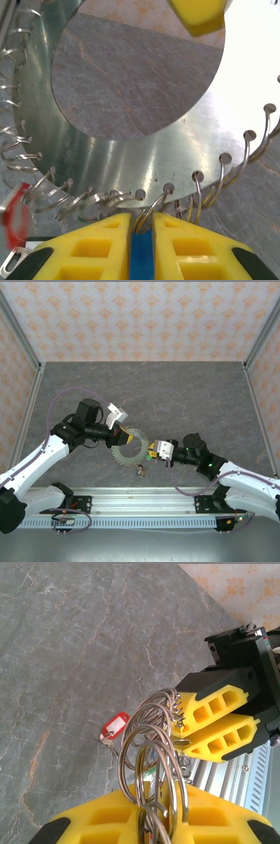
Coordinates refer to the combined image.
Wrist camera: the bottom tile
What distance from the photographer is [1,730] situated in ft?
0.86

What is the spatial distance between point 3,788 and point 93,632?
0.794 feet

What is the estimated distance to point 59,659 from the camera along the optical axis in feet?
1.08

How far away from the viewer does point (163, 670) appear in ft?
1.36

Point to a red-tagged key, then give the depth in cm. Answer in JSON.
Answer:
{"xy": [114, 727], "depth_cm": 32.3}

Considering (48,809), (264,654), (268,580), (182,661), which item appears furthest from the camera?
(268,580)

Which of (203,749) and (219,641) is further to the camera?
(219,641)

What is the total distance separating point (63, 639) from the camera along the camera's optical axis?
0.34 metres

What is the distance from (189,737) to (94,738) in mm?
158

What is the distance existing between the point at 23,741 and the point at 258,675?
242 millimetres

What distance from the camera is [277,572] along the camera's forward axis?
1.827 ft

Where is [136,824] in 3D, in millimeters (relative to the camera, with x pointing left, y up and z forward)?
(1, -31, 62)

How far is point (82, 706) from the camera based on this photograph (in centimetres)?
31.6

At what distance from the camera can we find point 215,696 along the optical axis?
0.542 feet

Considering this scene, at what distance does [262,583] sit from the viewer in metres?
0.59

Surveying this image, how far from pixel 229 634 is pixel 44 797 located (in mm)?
237

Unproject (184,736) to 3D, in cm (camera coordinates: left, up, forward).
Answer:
(-3.2, -2.3, 17.1)

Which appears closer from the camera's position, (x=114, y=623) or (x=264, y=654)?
(x=264, y=654)
